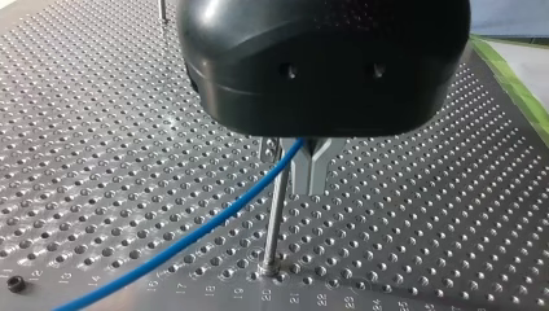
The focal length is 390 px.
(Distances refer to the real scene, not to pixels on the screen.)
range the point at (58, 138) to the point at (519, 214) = 0.456 m
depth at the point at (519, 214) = 0.380 m
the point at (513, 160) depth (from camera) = 0.453 m
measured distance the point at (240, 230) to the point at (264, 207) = 0.034 m
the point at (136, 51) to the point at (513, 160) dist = 0.509 m
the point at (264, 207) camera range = 0.347 m
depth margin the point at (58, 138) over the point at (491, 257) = 0.055 m
